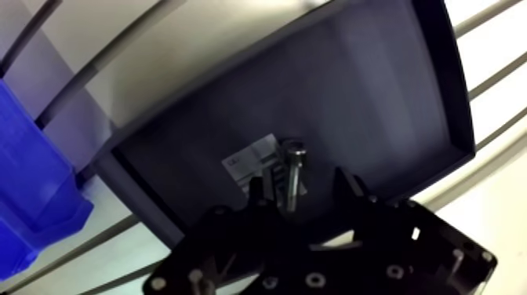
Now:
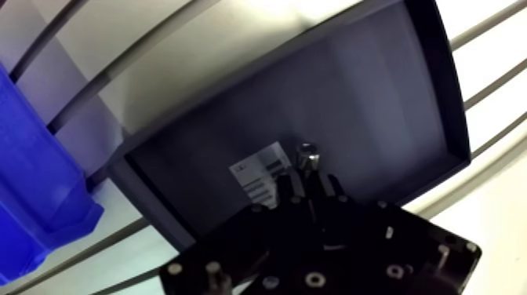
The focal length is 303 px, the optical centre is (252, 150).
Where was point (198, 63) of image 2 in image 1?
[188, 52]
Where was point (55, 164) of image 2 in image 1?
[43, 160]
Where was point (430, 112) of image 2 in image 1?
[433, 102]
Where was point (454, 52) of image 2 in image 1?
[458, 39]
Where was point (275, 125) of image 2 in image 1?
[269, 116]
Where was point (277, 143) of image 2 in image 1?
[271, 136]
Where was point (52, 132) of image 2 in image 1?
[41, 127]
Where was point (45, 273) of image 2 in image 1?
[40, 270]
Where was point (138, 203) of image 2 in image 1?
[127, 200]
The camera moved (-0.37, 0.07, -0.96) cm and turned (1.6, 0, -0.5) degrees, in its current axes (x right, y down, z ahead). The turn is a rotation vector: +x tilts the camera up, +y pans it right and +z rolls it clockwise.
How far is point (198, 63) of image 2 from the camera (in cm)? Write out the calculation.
Same point in image 1: (188, 52)
Lens distortion: too large to triangulate
Estimated depth ~ 16.7 cm
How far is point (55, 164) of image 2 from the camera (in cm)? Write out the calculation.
Same point in image 1: (43, 160)
Lens distortion: too large to triangulate
Estimated depth ~ 17.3 cm
